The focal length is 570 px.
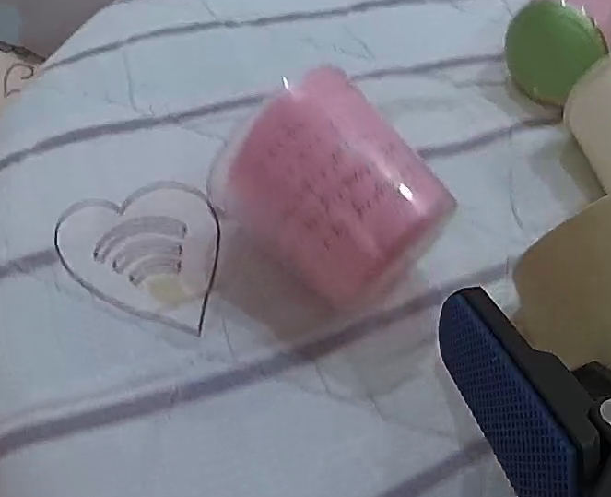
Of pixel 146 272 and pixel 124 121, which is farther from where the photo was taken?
pixel 124 121

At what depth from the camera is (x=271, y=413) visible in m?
0.18

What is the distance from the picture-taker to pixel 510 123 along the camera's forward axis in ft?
0.94

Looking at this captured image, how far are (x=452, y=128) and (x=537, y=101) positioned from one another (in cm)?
7.1

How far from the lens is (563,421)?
0.08 meters

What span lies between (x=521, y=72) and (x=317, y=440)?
0.23 metres

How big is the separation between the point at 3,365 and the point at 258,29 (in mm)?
225

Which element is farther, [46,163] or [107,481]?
[46,163]

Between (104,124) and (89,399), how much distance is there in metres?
0.13

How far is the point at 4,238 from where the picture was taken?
0.650ft

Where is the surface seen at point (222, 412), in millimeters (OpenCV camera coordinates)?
(-24, 52, 174)

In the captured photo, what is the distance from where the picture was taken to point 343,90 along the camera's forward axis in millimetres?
189

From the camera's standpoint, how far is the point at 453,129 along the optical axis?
0.28 meters

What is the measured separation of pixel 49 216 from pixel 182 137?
69mm

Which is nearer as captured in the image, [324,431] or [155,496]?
[155,496]

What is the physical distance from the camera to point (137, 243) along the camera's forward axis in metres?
0.20

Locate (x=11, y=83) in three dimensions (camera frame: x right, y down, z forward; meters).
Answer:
(-0.494, -0.267, 0.836)

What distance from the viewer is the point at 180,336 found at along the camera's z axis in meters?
0.19

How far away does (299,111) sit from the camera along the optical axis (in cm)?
17.9

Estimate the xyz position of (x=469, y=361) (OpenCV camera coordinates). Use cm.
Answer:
(3.2, 2.3, 10.6)

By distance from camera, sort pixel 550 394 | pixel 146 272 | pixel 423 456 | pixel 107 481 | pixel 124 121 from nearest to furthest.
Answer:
1. pixel 550 394
2. pixel 107 481
3. pixel 423 456
4. pixel 146 272
5. pixel 124 121

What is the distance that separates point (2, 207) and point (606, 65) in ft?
0.92

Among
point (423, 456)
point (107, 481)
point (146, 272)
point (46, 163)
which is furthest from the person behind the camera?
point (46, 163)
